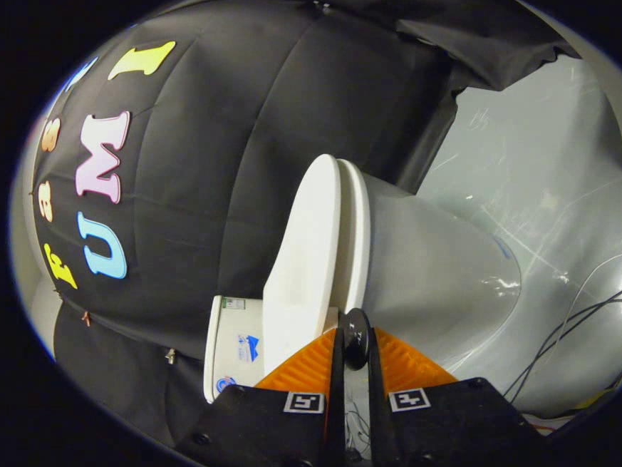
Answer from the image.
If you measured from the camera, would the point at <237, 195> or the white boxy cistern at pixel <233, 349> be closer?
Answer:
the white boxy cistern at pixel <233, 349>
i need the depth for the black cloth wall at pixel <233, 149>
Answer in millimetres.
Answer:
641 millimetres
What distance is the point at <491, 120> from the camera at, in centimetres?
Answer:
47.4 centimetres
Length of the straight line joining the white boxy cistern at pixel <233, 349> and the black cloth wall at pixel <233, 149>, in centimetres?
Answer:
61.8 centimetres
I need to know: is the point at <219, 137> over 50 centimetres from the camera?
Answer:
yes
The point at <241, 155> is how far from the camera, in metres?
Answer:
0.653 metres
